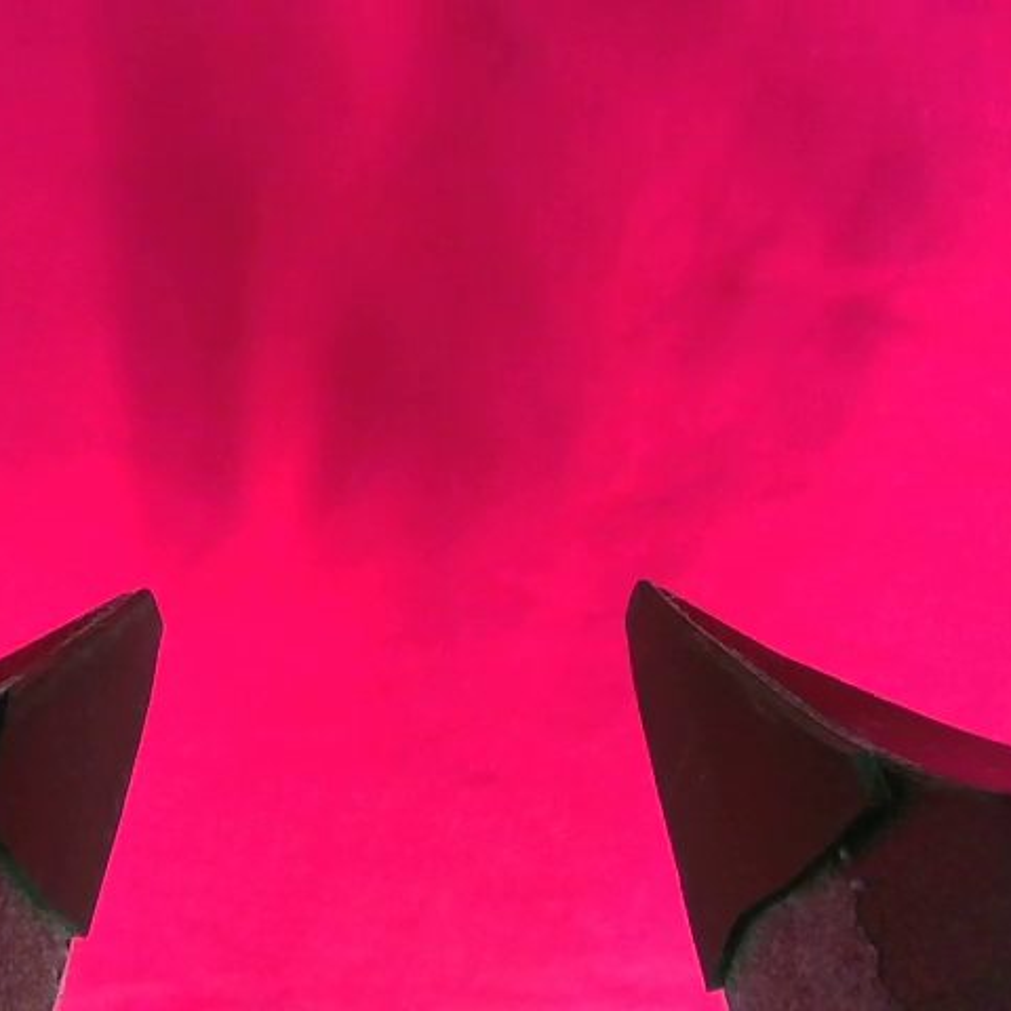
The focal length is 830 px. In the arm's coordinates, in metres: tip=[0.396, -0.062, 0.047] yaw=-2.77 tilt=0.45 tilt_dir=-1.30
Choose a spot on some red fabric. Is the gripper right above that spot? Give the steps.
Red fabric: at (382, 331)
Where the gripper would land: (382, 532)
Error right in the image: about 0.000 m
Error up in the image: about 0.044 m
Image right, in the arm's axes = (cos(yaw), sin(yaw)) = (cos(-2.77), sin(-2.77)) = (-0.932, -0.363)
Image up, in the arm's axes = (-sin(yaw), cos(yaw)) = (0.363, -0.932)
Move = error right * image right + error up * image up = 0.000 * (-0.932, -0.363) + 0.044 * (0.363, -0.932) = (0.016, -0.041) m
Goal = tip + move = (0.396, -0.062) + (0.016, -0.041) = (0.412, -0.103) m
Length of the move = sqrt(0.016^2 + (-0.041)^2) = 0.044 m
Lined up (within 0.02 m)? 0.044 >= 0.02, so no
